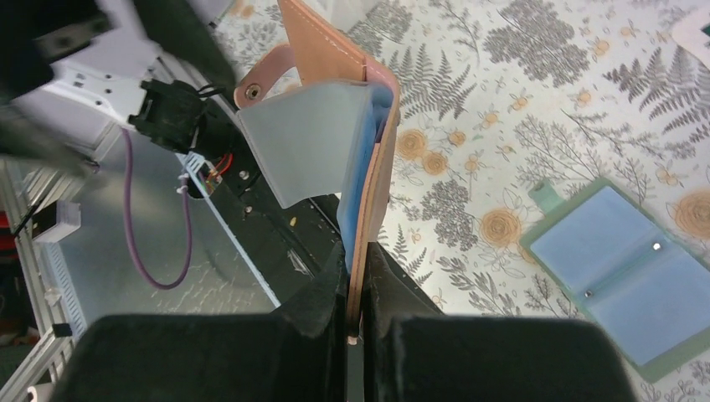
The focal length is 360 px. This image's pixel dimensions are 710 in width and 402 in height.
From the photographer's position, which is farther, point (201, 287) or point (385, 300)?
point (201, 287)

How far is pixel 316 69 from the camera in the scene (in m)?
0.148

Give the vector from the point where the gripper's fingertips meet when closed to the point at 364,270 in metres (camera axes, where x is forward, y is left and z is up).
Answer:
(-0.041, -0.003, -0.001)

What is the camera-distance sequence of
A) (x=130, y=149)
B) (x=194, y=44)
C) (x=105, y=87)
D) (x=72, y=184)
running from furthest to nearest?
(x=72, y=184) > (x=130, y=149) > (x=105, y=87) > (x=194, y=44)

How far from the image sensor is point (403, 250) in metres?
0.425

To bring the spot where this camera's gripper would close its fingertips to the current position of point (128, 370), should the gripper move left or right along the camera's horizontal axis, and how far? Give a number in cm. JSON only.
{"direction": "left", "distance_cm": 1.9}

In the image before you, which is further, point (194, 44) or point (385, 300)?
point (194, 44)

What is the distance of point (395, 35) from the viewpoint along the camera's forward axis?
0.495 metres

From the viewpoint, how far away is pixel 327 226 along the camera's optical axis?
475mm

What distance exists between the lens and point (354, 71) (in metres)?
0.136

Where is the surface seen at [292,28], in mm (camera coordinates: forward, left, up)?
(147, 27, 72)

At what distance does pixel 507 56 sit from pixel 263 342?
1.540 feet

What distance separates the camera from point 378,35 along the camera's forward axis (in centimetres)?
50.7

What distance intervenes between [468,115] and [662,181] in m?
0.199

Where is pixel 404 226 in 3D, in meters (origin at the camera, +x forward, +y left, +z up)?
(0.431, -0.055, -0.025)

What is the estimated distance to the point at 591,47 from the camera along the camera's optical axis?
1.263 feet

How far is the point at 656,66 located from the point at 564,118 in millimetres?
94

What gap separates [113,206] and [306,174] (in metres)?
0.687

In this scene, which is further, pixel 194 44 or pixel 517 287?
pixel 517 287

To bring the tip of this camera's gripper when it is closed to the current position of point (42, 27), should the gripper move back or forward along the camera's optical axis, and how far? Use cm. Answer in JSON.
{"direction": "forward", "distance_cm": 3.2}

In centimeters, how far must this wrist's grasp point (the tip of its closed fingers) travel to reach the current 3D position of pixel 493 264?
27.6

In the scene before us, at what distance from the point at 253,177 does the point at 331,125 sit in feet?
1.383

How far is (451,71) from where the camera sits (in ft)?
1.470

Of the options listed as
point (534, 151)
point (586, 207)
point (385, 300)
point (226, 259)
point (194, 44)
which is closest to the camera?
point (385, 300)

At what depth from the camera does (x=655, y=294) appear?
0.309 metres

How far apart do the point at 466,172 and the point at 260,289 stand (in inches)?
12.25

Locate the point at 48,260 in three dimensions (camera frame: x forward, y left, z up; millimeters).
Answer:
(740, 640, -115)
